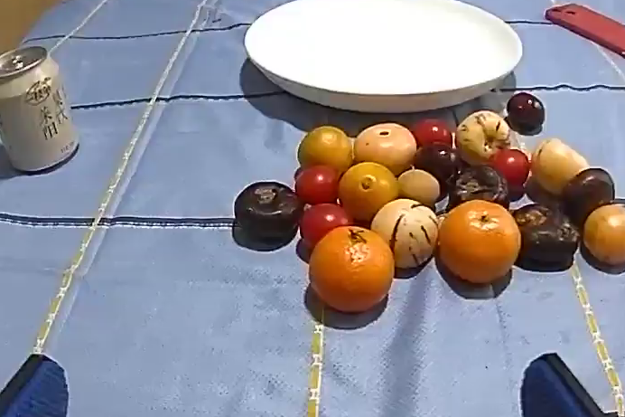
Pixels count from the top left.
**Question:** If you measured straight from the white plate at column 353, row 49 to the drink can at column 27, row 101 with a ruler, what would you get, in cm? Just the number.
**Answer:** 31.0

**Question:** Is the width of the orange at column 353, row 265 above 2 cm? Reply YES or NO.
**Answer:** YES

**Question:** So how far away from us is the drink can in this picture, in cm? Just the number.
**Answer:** 38.2

